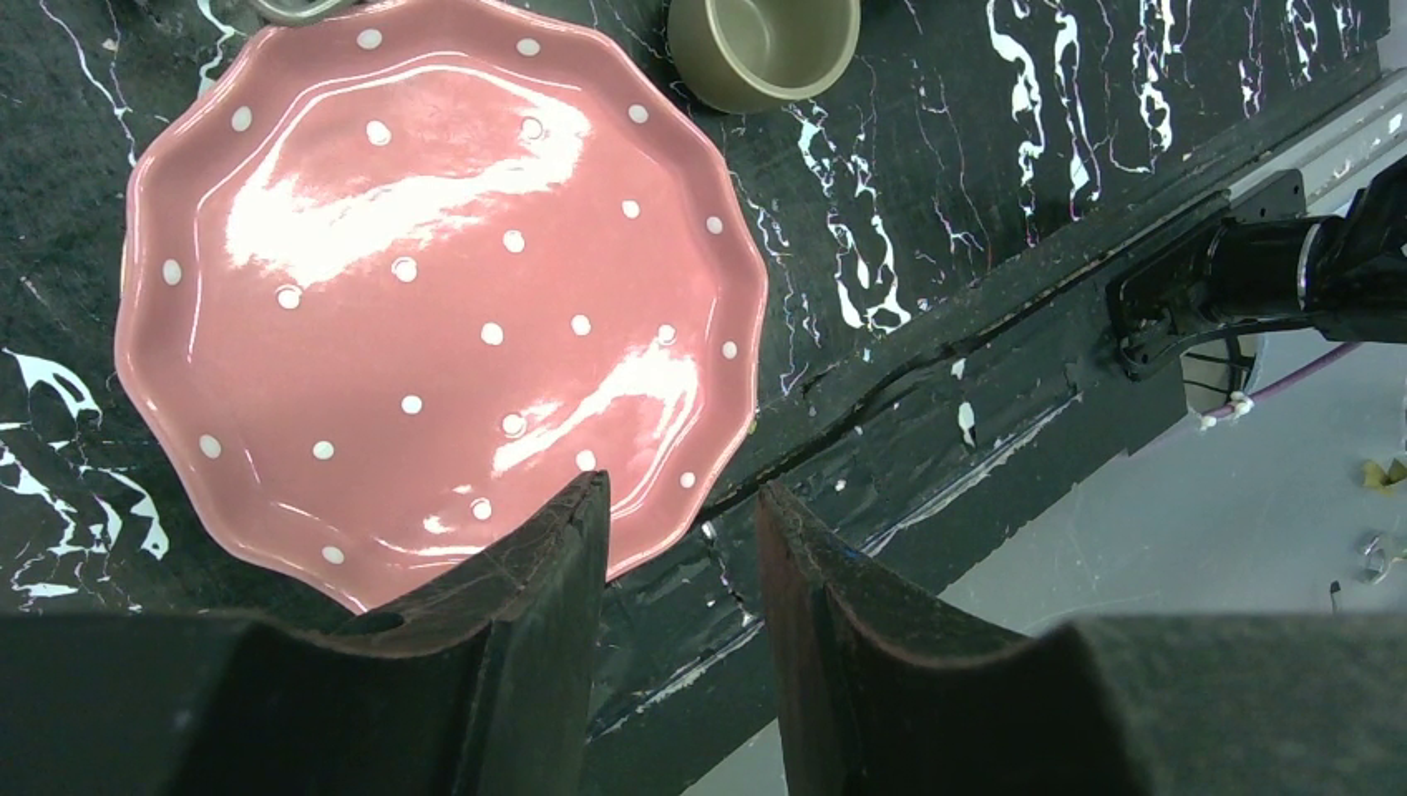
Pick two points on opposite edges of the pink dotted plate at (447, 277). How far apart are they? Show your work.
Physical size ~ 19.5 cm
Edge pixels: (117, 341), (757, 254)
Size in pixels = sqrt((757 - 117)**2 + (341 - 254)**2) = 646 px
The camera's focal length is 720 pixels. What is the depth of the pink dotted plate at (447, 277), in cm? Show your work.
Depth = focal length * physical size / size in pixels = 720 * 19.5 / 646 = 21.7 cm
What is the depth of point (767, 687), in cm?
36.9
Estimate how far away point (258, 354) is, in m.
0.21
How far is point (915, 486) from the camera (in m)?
0.40
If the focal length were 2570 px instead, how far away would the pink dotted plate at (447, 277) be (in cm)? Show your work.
Depth = focal length * physical size / size in pixels = 2570 * 19.5 / 646 = 77.6 cm
